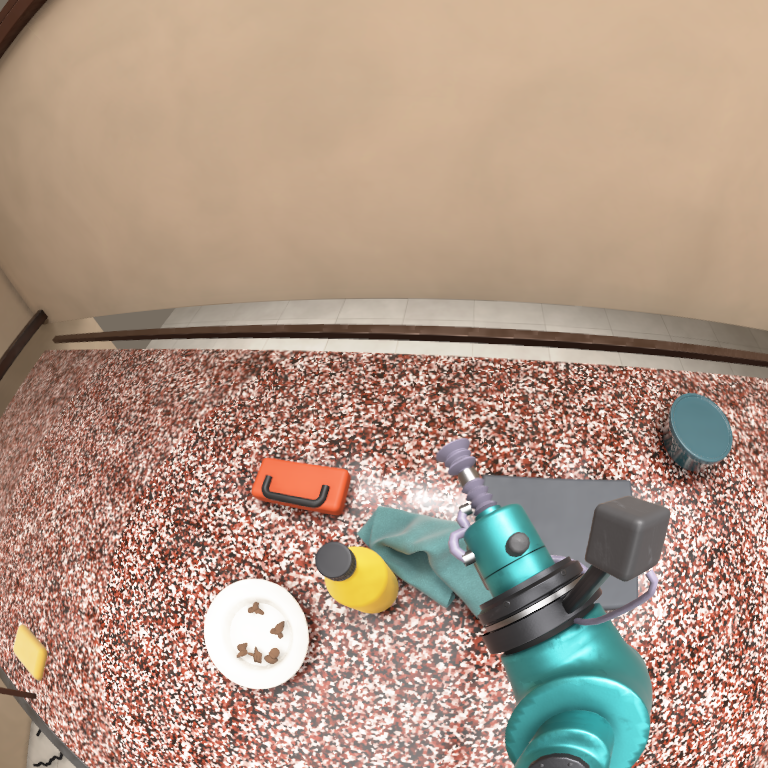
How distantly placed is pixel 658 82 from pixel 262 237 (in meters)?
0.820

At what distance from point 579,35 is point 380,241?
1.758 feet

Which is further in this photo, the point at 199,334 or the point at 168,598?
the point at 199,334

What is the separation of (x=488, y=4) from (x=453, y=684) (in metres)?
0.891

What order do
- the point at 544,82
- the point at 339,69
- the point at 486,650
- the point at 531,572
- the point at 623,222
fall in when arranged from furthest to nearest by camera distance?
the point at 623,222
the point at 339,69
the point at 544,82
the point at 486,650
the point at 531,572

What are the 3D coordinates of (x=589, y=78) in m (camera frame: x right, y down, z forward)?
(0.312, -0.465, 0.361)

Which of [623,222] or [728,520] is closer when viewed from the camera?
[728,520]

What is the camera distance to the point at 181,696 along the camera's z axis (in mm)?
322

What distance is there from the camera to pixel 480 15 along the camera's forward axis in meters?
0.329

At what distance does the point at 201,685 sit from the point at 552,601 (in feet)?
1.586

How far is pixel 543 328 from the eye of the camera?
6.104 feet

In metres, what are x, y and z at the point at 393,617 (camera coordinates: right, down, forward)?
(0.011, 0.282, 0.385)

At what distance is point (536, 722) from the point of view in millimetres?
106

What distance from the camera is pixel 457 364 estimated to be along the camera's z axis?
2.039ft

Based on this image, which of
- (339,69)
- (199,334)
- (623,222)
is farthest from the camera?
(199,334)

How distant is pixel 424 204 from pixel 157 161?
58.8cm

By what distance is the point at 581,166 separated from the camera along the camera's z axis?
0.483 meters

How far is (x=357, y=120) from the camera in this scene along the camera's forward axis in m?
0.507

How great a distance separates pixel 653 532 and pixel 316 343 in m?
2.031

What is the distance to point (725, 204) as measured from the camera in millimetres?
420

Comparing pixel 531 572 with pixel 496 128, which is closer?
pixel 531 572

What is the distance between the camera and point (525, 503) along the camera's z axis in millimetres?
436

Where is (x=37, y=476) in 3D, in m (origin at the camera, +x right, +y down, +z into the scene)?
(-0.852, 0.227, 0.602)
